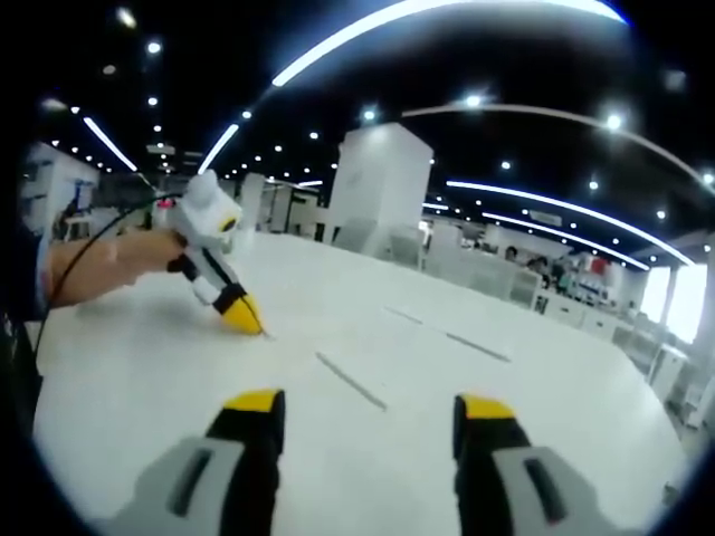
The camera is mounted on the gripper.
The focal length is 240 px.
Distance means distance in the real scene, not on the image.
range the spot at 277,407 to the spot at 440,304 ... 47.8 cm
camera depth of the spot at 440,304 ... 51.7 cm
camera-to-spot at 294,260 distance ... 68.7 cm
the spot at 189,190 depth estimate ... 20.1 cm
the spot at 355,176 observed depth ... 275.9 cm
depth diff the spot at 559,203 - the spot at 365,459 ... 312.5 cm
estimated depth of the spot at 277,407 ... 8.8 cm
distance from the spot at 189,190 to the spot at 559,203 ... 525.4 cm
